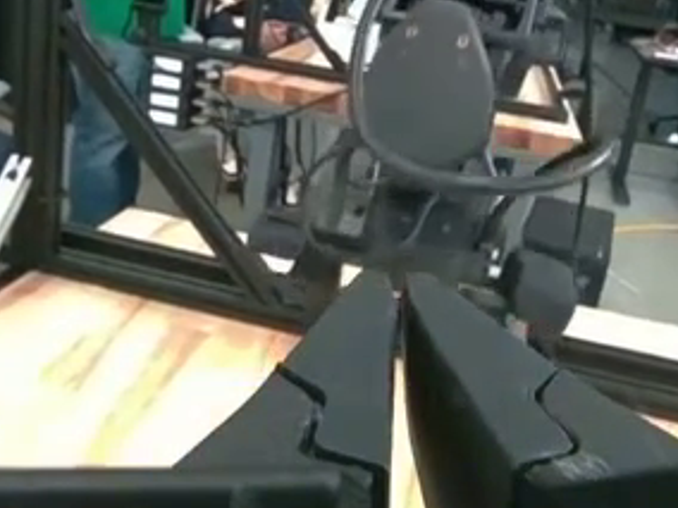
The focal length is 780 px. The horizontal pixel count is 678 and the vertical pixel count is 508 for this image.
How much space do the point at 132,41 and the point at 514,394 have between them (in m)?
1.85

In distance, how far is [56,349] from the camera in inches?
23.95

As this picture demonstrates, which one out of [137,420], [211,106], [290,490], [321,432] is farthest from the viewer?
[211,106]

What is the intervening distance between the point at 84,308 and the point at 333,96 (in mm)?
1005

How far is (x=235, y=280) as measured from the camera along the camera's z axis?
69.1 centimetres

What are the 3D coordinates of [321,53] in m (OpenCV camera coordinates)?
(-0.044, -0.495, 1.877)

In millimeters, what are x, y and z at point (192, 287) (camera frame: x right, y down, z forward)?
(-130, 28, 693)

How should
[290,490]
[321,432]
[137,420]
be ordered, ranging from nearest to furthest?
1. [290,490]
2. [321,432]
3. [137,420]

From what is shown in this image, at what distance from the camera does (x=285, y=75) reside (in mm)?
1664

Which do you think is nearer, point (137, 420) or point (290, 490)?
point (290, 490)

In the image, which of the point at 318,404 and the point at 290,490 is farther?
the point at 318,404

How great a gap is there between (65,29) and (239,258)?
9.43 inches

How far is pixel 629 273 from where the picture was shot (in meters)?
2.87

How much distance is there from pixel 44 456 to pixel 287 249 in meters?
0.21

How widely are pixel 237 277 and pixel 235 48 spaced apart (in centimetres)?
121.7

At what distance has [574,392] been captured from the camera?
71 mm

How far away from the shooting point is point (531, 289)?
428 millimetres

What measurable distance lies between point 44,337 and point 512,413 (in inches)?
23.88

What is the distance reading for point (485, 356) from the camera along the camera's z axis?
80mm

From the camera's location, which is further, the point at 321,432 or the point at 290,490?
the point at 321,432

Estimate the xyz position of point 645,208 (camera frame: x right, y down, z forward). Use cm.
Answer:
(141.9, -21.4, 358.2)

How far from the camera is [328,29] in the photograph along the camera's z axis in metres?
1.93

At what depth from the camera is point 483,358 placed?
0.08 m
